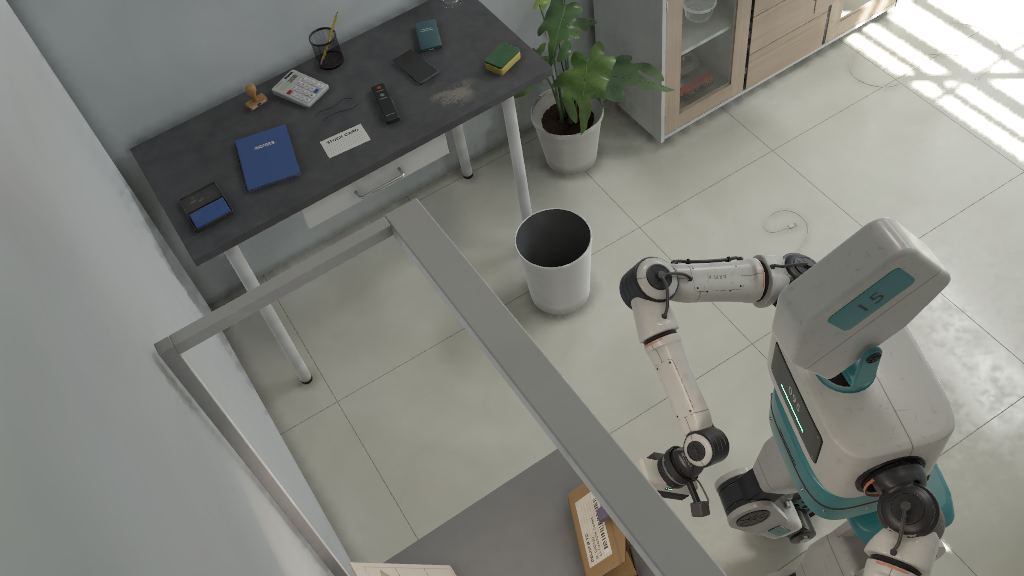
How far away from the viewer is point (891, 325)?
143.6 centimetres

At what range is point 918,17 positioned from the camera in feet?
12.434

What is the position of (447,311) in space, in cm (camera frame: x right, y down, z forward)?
(-22.0, 8.0, 322.0)

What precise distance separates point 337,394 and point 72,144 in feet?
4.820

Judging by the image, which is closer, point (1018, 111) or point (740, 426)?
point (740, 426)

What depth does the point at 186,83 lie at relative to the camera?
8.963 feet

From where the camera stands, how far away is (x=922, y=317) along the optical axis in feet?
9.795

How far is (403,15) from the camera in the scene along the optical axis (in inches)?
116.49

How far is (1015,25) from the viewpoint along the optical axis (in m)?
3.703

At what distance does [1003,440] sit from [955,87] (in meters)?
1.476

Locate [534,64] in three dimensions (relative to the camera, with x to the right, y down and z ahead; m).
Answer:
(0.066, -0.652, 2.751)

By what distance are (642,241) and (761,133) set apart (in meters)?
0.673

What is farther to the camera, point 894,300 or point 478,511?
point 478,511

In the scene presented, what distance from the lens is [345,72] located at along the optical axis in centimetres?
283.1

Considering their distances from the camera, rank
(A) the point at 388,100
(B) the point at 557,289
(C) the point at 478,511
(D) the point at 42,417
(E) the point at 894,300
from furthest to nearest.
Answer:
1. (B) the point at 557,289
2. (A) the point at 388,100
3. (C) the point at 478,511
4. (E) the point at 894,300
5. (D) the point at 42,417

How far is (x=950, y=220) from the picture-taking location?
3.192 m

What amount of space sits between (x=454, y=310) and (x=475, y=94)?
1.676 meters

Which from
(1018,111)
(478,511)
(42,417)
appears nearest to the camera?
(42,417)

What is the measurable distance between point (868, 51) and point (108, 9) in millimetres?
2766

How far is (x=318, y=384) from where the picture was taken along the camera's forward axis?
3.109 metres

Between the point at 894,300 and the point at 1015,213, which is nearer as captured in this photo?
the point at 894,300

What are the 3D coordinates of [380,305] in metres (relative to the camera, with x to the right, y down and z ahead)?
(-0.456, 0.061, 3.269)

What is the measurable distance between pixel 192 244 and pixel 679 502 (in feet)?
5.036
